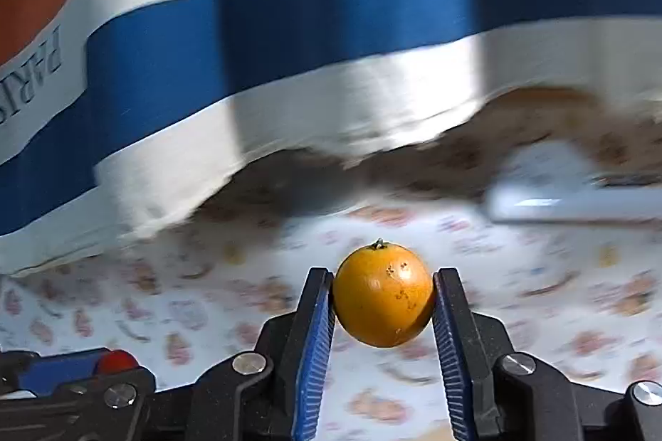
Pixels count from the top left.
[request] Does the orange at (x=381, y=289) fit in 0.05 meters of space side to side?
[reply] yep
